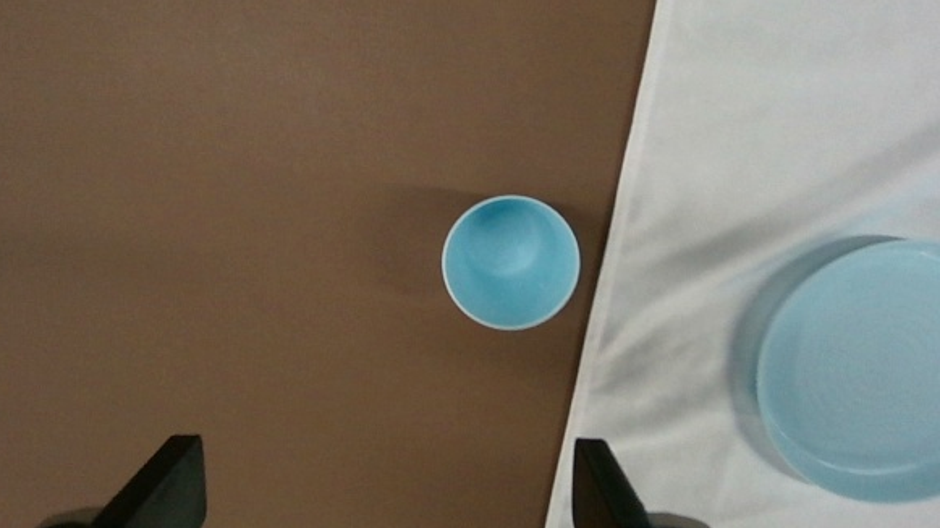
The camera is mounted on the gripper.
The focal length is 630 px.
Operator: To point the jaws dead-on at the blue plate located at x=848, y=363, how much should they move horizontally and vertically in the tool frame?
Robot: right by 30.3 centimetres, down by 4.9 centimetres
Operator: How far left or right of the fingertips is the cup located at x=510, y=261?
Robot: right by 6.7 centimetres
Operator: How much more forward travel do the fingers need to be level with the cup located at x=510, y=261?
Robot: 26.8 centimetres
